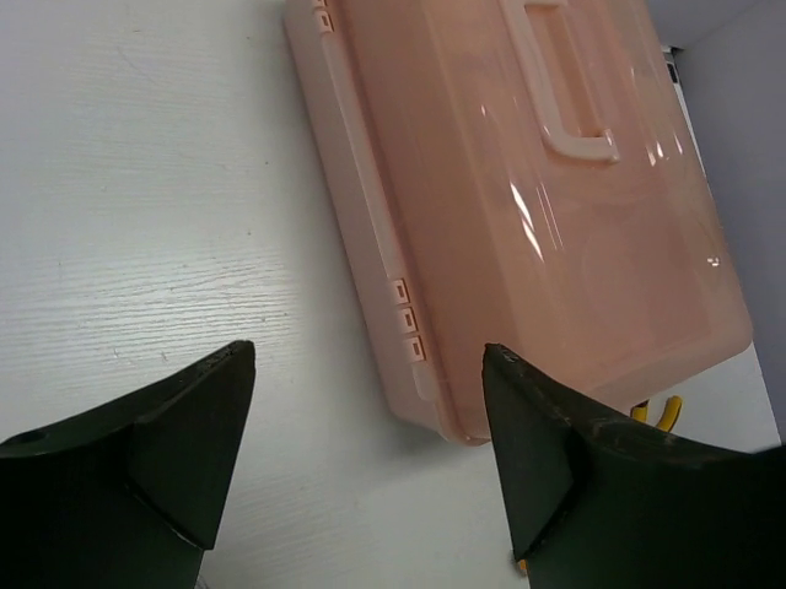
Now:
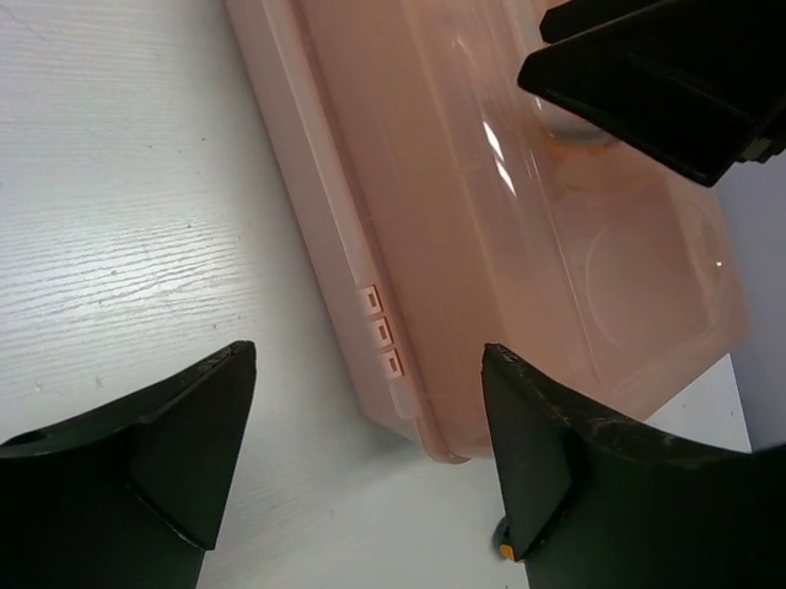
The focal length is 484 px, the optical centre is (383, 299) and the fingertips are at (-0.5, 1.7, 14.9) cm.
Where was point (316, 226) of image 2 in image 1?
[356, 234]
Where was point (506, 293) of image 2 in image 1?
[514, 283]
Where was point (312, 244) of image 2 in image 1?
[352, 252]
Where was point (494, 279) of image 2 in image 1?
[503, 269]
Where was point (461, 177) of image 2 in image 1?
[476, 180]
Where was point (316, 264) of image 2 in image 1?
[355, 271]
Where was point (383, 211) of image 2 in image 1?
[413, 215]
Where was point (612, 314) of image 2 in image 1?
[612, 310]
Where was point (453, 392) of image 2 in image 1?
[468, 373]
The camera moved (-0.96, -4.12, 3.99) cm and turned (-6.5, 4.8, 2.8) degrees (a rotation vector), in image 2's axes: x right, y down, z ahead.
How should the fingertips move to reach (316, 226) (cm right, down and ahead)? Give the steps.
Same point in image 1: (356, 234)
Lens distortion: small
Without the rotation = (356, 234) rotated by (6.5, -4.8, -2.8) degrees = (309, 179)
Shift in y = 179 − 226 = -47 px
Pixels from centre = 179 − 299 = -120 px
Depth = (focal length × move down − pixels from centre × move ahead) ÷ shift = (484 × (-4.12) − (-120) × 3.99) ÷ (-47) = (-1994.08 − (-478.8)) ÷ (-47) = -1515.28 ÷ (-47) = 32.2 cm
Right of the camera = (x − centre x) × depth ÷ focal length = (316 − 383) × 32.2 ÷ 484 = -4.5 cm
Down from the camera = (y − centre y) × depth ÷ focal length = (226 − 299) × 32.2 ÷ 484 = -4.9 cm
From the fingertips = (right, down, depth) − fingertips = (-4.5, -4.9, 32.2) − (-0.5, 1.7, 14.9) = (-4.0, -6.6, 17.3) cm
If I closed now, would that point be between the fingertips? no
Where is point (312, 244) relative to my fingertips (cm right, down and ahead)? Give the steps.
Same point in image 1: (352, 252)
Lens distortion: small
Without the rotation = (352, 252) rotated by (6.5, -4.8, -2.8) degrees = (306, 198)
Shift in y = 198 − 244 = -46 px
Pixels from centre = 198 − 299 = -101 px
Depth = (focal length × move down − pixels from centre × move ahead) ÷ shift = (484 × (-4.12) − (-101) × 3.99) ÷ (-46) = (-1994.08 − (-402.99)) ÷ (-46) = -1591.09 ÷ (-46) = 34.6 cm
Right of the camera = (x − centre x) × depth ÷ focal length = (312 − 383) × 34.6 ÷ 484 = -5.1 cm
Down from the camera = (y − centre y) × depth ÷ focal length = (244 − 299) × 34.6 ÷ 484 = -3.9 cm
From the fingertips = (right, down, depth) − fingertips = (-5.1, -3.9, 34.6) − (-0.5, 1.7, 14.9) = (-4.6, -5.6, 19.7) cm
If I closed now, would that point be between the fingertips? no
